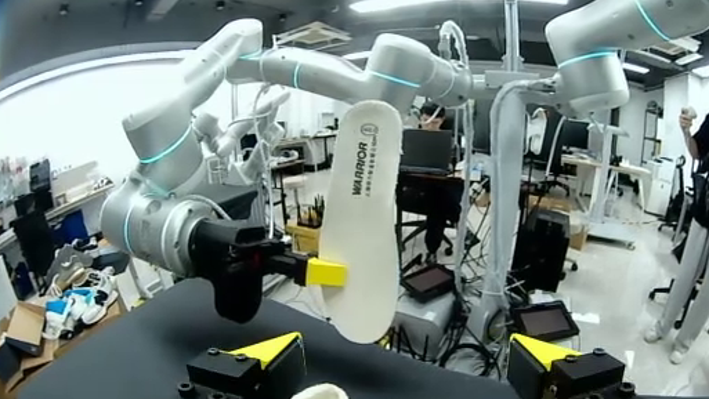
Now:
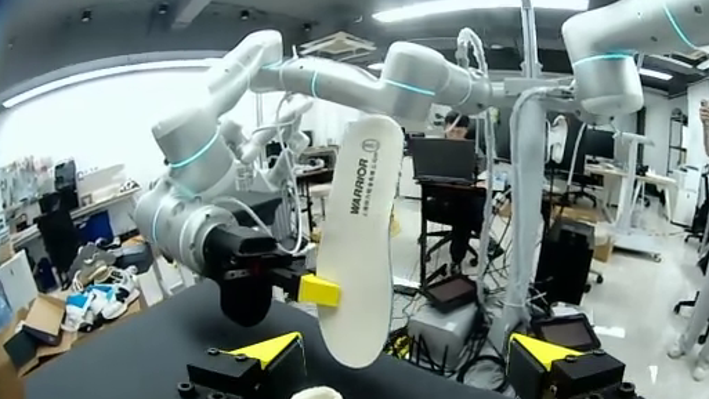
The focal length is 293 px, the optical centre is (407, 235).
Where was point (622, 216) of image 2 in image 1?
[595, 205]
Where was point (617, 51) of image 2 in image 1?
[600, 49]
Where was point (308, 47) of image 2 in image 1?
[283, 37]
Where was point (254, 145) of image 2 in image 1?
[230, 138]
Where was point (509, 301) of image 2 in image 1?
[487, 290]
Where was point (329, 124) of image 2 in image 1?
[302, 116]
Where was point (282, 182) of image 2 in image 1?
[257, 175]
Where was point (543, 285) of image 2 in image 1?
[520, 273]
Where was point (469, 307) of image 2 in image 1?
[447, 296]
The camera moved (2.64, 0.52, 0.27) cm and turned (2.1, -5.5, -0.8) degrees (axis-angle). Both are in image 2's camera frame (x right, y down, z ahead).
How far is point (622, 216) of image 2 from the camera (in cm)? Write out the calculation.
Same point in image 1: (595, 205)
Lens distortion: too large to triangulate
Depth by eye ≈ 277.1 cm
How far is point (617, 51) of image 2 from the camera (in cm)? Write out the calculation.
Same point in image 1: (600, 49)
Lens distortion: too large to triangulate
Depth by eye ≈ 33.9 cm
